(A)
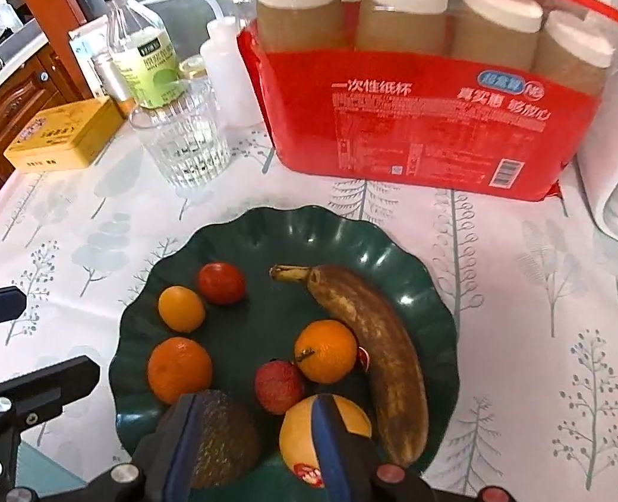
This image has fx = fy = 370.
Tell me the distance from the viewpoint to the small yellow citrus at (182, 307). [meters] 0.246
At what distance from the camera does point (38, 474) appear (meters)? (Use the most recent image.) 0.199
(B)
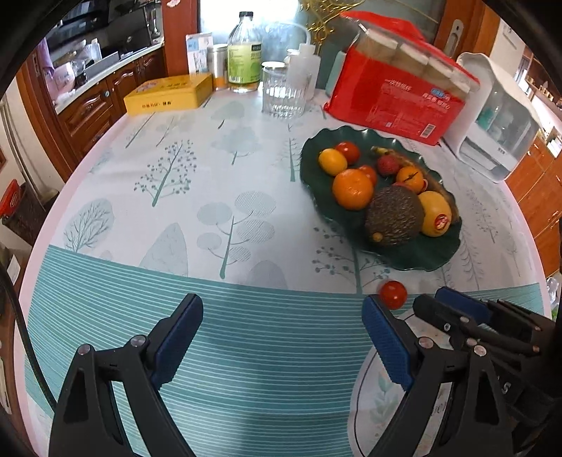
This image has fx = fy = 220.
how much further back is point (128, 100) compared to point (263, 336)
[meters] 0.139
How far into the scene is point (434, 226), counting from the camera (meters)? 0.202
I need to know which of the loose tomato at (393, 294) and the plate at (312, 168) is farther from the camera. plate
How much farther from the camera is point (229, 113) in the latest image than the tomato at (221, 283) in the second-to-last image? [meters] 0.080
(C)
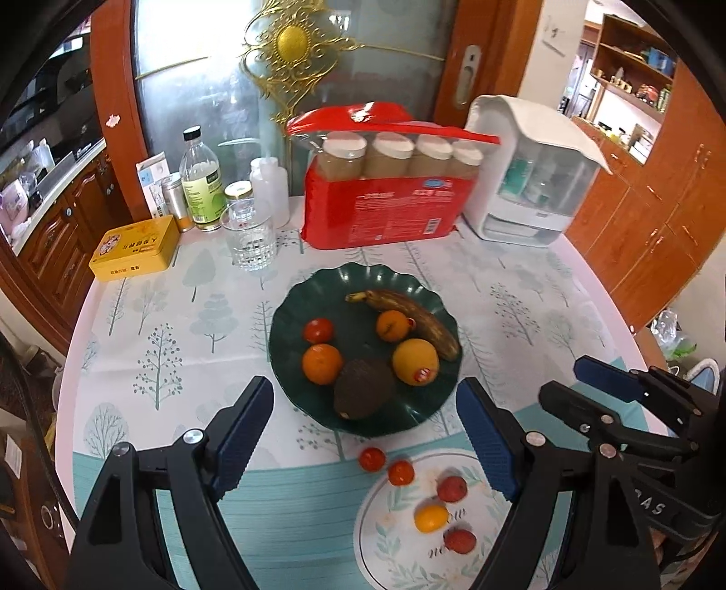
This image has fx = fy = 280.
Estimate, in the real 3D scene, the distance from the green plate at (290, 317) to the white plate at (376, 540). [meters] 0.291
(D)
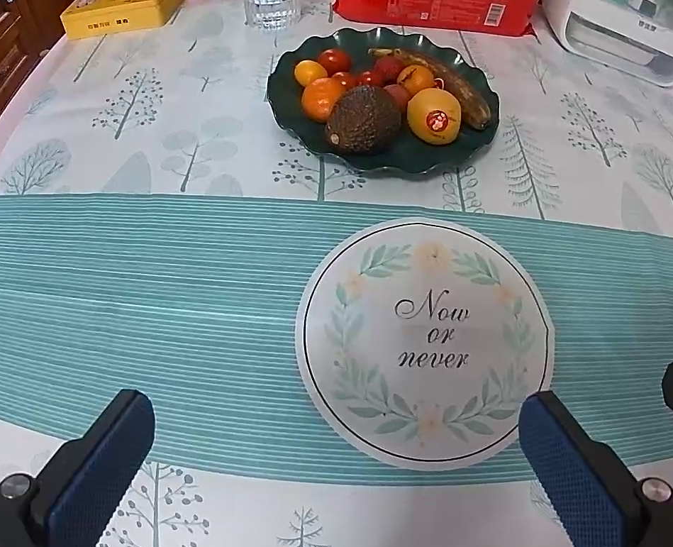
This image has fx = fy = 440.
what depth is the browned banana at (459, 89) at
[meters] 0.408
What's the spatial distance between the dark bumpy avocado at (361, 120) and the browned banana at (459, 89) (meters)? 0.130
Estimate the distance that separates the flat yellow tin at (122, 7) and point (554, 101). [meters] 0.614
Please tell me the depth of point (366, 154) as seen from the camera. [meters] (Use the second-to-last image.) 0.328
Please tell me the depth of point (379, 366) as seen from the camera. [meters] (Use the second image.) 0.156
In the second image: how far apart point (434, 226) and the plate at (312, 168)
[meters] 0.161
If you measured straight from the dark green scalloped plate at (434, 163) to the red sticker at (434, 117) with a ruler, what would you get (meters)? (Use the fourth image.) 0.043
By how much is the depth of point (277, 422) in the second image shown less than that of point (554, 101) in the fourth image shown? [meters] 0.344
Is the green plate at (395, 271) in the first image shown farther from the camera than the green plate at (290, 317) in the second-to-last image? no
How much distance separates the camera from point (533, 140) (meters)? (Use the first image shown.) 0.244
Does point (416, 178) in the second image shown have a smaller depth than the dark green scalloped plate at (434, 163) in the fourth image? yes
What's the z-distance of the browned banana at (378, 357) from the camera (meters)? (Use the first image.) 0.210
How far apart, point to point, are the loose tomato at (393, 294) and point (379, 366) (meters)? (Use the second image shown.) 0.069
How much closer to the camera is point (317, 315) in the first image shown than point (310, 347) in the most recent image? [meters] 0.058
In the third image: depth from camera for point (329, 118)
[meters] 0.288
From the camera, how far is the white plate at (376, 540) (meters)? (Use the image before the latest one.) 0.221
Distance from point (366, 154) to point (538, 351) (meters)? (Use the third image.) 0.397
